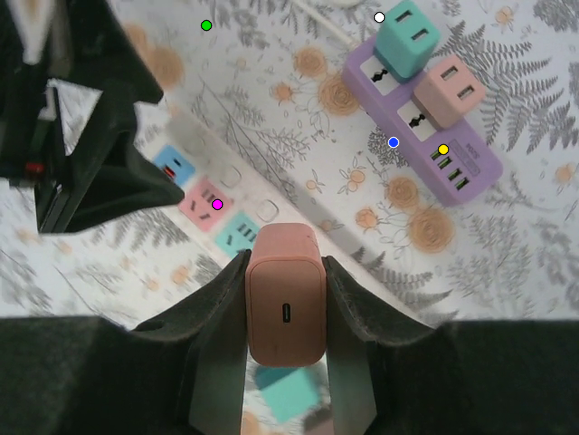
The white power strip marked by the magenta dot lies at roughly 29 centimetres from the camera.
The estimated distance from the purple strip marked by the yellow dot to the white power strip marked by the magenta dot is 19 centimetres.
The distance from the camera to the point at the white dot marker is 33 centimetres.
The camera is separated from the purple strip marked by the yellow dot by 29 centimetres.
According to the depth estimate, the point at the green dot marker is 34 centimetres from the camera.
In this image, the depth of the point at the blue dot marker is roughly 32 centimetres.
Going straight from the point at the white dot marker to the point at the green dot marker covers 16 centimetres.
